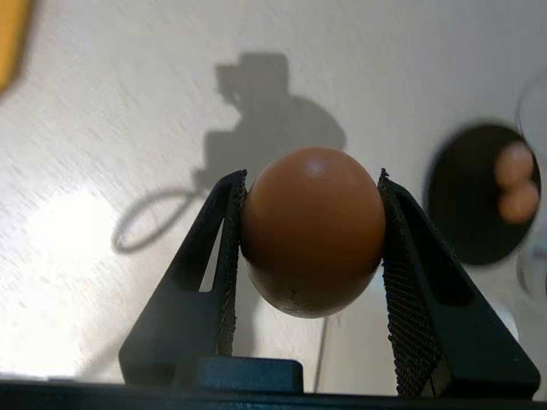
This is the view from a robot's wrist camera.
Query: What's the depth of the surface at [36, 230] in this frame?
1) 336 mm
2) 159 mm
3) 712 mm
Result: 1
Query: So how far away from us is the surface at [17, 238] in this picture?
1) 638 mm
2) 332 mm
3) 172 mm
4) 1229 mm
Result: 2
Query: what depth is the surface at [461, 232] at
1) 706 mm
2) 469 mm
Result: 2
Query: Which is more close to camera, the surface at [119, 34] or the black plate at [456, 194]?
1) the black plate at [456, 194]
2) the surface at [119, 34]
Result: 2
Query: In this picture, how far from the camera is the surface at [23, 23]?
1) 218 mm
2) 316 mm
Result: 2
